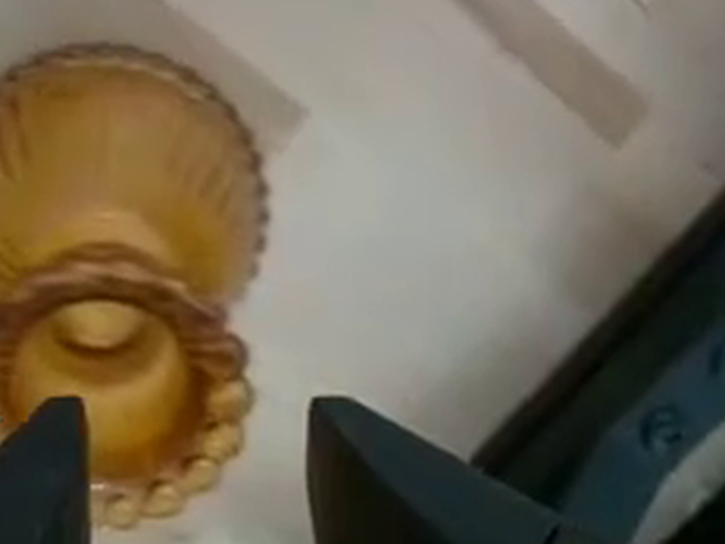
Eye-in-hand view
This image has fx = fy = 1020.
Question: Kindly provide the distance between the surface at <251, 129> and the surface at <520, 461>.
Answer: Around 0.094 metres

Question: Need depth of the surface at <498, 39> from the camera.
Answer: Around 0.215 metres

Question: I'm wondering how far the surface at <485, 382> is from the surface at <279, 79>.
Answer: Around 0.084 metres

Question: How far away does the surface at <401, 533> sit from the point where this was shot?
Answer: Around 0.084 metres

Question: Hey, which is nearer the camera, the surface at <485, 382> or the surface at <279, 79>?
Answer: The surface at <279, 79>

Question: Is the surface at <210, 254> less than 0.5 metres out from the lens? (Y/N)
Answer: Y

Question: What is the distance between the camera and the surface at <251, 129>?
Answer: Around 0.209 metres

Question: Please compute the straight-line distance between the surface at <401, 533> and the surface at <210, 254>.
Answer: Around 0.111 metres

